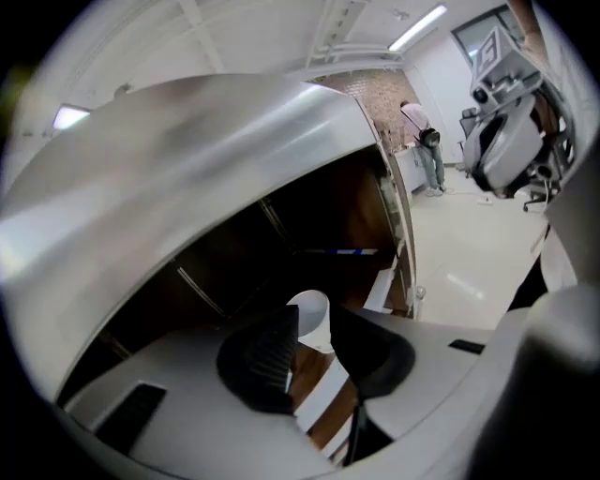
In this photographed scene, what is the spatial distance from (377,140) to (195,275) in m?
0.530

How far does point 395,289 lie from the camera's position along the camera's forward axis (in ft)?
1.164

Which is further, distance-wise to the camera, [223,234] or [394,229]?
[223,234]

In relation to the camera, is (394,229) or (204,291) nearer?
(394,229)

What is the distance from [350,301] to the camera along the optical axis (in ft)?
0.836

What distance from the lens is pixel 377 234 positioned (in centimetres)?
30.8

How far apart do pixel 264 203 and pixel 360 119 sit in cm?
41.4

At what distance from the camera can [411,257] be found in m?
0.281

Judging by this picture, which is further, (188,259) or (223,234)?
(223,234)

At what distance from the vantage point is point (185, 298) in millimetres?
306

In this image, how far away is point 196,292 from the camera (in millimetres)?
330

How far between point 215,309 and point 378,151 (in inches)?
21.98

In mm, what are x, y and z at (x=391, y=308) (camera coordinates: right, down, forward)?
(288, 249, 411)

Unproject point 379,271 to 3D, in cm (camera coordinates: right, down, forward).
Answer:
(15.0, 7.3, 27.2)

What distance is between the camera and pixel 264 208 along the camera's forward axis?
504 millimetres

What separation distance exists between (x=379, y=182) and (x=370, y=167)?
0.104 ft

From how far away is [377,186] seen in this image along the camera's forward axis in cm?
24.0
